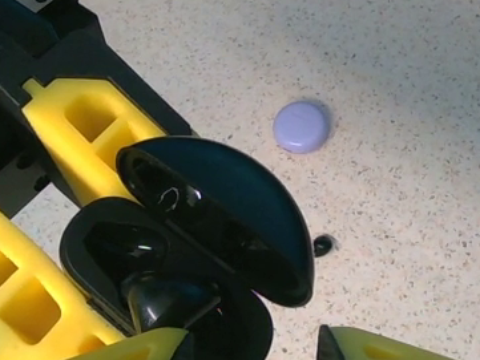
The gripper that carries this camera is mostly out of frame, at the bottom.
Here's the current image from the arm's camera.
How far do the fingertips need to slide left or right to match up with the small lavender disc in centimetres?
Right by 4.5 cm
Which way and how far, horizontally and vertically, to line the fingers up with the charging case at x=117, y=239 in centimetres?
Left by 2.8 cm and up by 1.0 cm
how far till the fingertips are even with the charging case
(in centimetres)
Around 2.0 cm
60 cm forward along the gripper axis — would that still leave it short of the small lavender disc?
No
